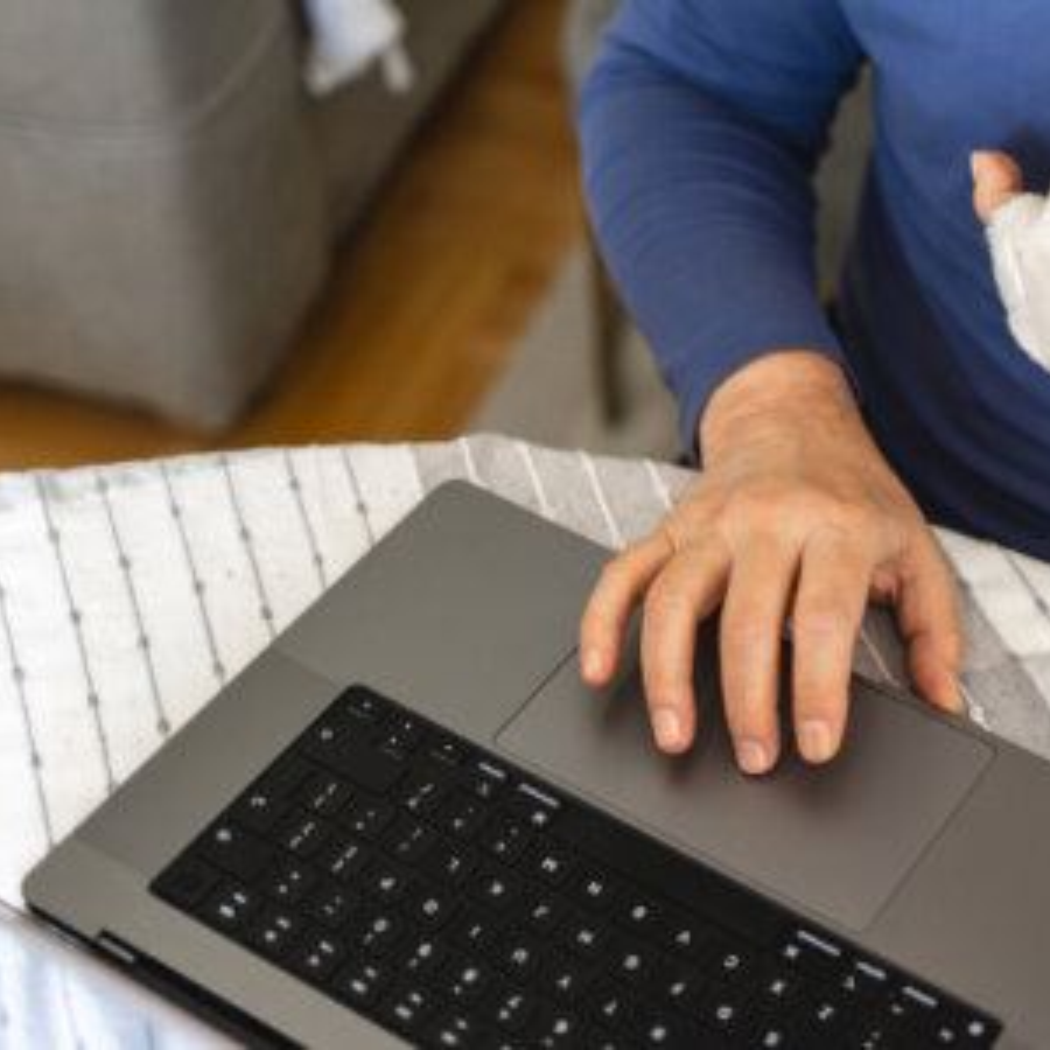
est. distance the laptop trackpad @ (771, 813) to pixel (460, 782): 4 inches
point-to-point distance pixel (414, 862)–pixel (1013, 687): 8 inches
depth reading for the laptop trackpad: 33 inches
depth to pixel (414, 551): 35 inches
distance camera to pixel (1013, 687): 35 inches
